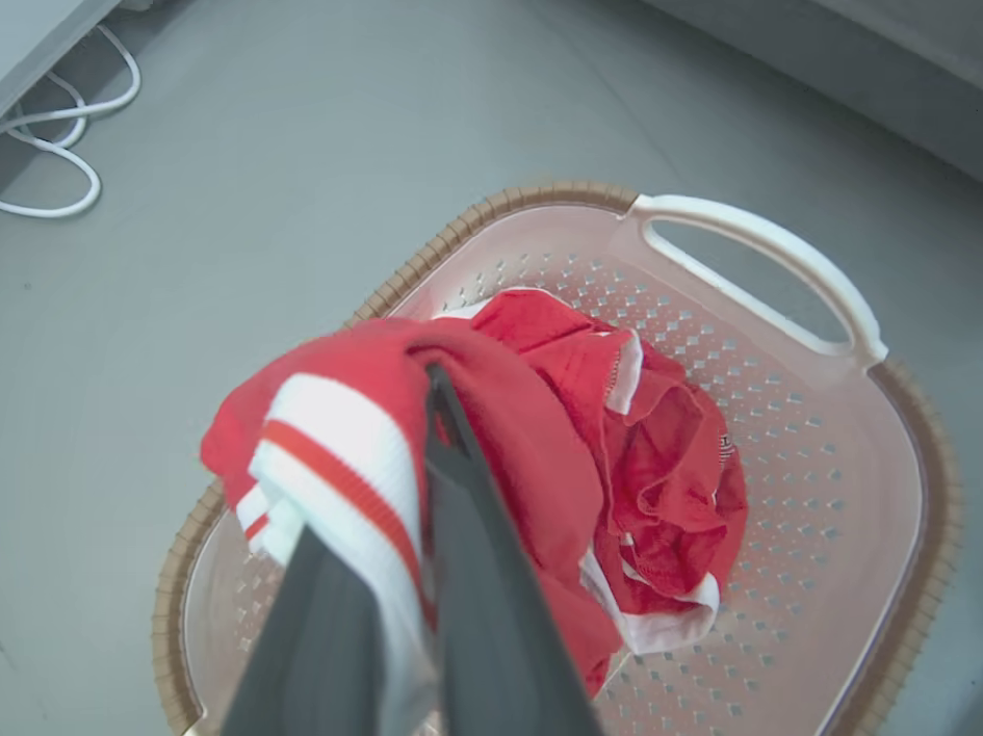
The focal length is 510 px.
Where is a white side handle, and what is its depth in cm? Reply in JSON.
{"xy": [680, 209], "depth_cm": 21.0}
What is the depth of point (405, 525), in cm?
6.8
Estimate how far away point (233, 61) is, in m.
0.479
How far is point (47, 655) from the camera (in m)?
0.353
